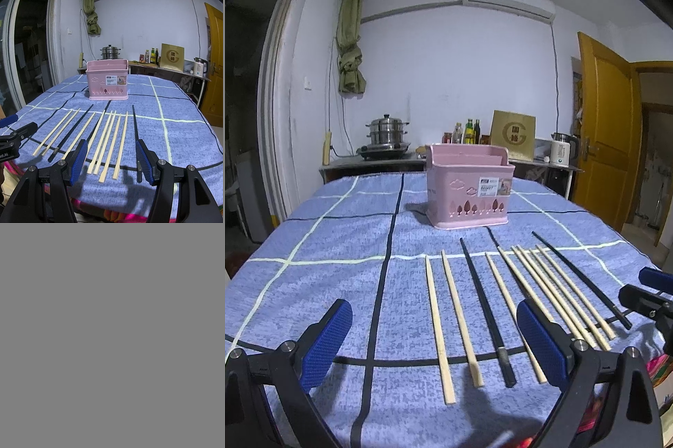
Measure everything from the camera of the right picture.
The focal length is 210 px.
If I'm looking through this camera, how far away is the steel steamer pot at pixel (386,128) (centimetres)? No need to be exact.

129 cm.

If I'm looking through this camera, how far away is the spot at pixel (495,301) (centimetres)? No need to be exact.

21 cm.

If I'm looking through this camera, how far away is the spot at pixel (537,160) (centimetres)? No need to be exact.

139 cm.

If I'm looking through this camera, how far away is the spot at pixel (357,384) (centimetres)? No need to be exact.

11 cm.

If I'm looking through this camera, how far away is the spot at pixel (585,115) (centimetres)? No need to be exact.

122 cm.

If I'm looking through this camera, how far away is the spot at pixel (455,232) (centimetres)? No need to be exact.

34 cm.

